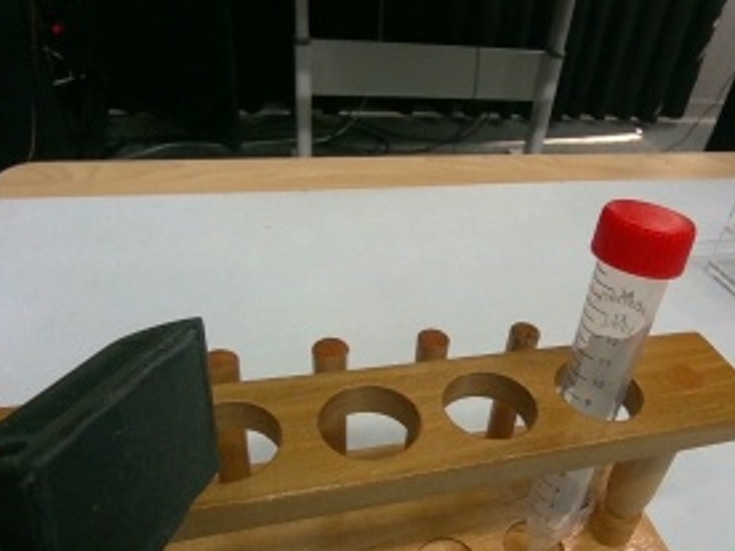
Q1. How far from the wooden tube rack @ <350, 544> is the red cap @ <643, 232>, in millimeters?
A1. Somewhere around 129 mm.

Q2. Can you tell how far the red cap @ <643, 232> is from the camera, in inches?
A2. I'd say 4.8 in.

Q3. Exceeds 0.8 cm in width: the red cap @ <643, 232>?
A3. yes

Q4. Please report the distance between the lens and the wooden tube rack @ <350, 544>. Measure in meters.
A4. Its depth is about 0.182 m.

